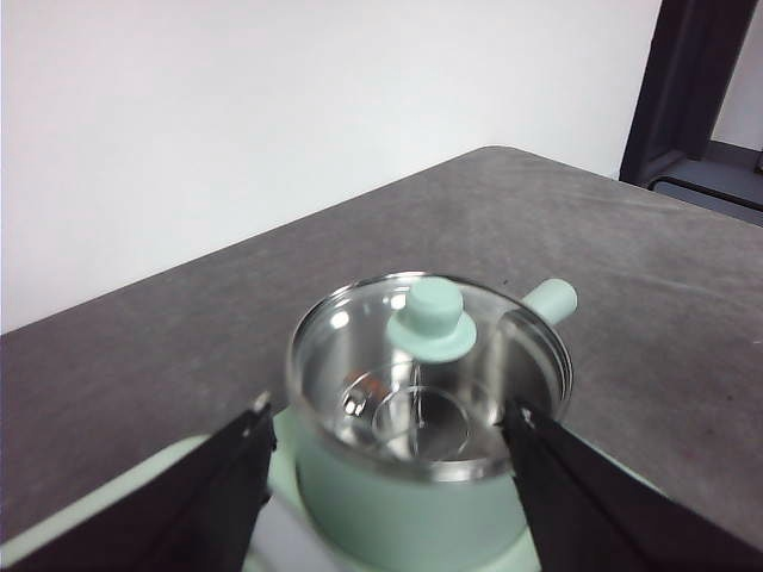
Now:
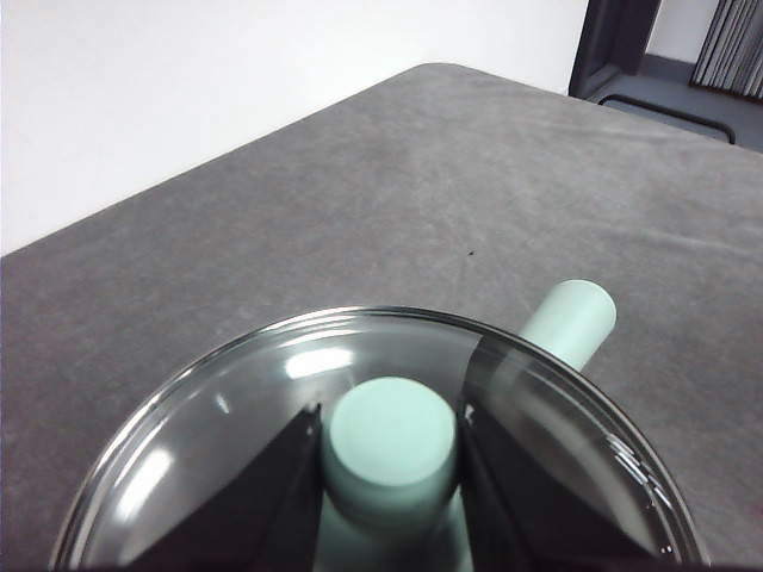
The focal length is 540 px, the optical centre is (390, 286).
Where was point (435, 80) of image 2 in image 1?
[493, 159]
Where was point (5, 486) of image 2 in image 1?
[197, 389]
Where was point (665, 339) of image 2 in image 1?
[643, 347]
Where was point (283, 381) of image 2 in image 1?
[381, 304]
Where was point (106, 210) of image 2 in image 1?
[251, 238]
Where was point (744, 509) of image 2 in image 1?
[676, 451]
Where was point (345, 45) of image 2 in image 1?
[424, 132]
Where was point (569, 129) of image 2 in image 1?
[597, 200]
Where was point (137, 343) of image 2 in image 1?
[274, 320]
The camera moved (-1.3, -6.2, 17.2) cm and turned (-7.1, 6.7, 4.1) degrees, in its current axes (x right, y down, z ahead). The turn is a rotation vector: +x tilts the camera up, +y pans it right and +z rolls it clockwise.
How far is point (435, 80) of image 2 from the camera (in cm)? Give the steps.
Same point in image 1: (493, 159)
Lens distortion: small
With the camera's turn undone = (493, 159) rotated by (7.1, -6.7, -4.1) degrees = (419, 83)
Parallax in x = 419 − 435 = -16 px
Pixels from centre = 419 − 390 = 29 px
Depth = (focal length × move right − pixels from centre × move ahead) ÷ parallax = (540 × (-1.3) − 29 × 17.2) ÷ (-16) = (-702 − 498.8) ÷ (-16) = -1200.8 ÷ (-16) = 75.0 cm
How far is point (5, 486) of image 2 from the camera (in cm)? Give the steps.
Same point in image 1: (197, 389)
Lens distortion: small
With the camera's turn undone = (197, 389) rotated by (7.1, -6.7, -4.1) degrees = (132, 340)
Parallax in y = 340 − 486 = -146 px
Pixels from centre = 340 − 286 = 54 px
Depth = (focal length × move down − pixels from centre × move ahead) ÷ parallax = (540 × (-6.2) − 54 × 17.2) ÷ (-146) = (-3348 − 928.8) ÷ (-146) = -4276.8 ÷ (-146) = 29.3 cm
